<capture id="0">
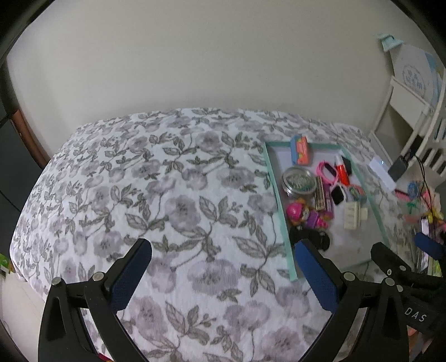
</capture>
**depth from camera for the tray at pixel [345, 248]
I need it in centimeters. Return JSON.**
{"result_cm": 24.0}

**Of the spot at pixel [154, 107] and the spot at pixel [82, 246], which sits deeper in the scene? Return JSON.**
{"result": "spot at pixel [154, 107]"}

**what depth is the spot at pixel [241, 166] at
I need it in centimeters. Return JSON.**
{"result_cm": 36.5}

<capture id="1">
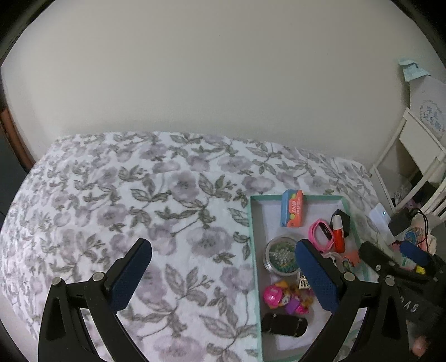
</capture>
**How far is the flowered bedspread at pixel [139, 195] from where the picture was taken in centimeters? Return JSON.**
{"result_cm": 33.0}

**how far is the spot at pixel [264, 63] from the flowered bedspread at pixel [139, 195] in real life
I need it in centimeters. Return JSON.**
{"result_cm": 41.5}

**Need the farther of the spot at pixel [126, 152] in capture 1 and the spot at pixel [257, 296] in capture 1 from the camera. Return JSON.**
{"result": "spot at pixel [126, 152] in capture 1"}

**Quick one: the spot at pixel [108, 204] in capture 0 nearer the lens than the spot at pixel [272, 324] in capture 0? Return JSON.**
{"result": false}

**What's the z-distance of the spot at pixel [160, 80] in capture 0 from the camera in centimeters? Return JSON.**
{"result_cm": 47.1}

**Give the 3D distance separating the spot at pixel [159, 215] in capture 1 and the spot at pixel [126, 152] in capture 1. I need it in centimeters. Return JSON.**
{"result_cm": 23.7}

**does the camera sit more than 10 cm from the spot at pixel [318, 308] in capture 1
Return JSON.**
{"result": true}

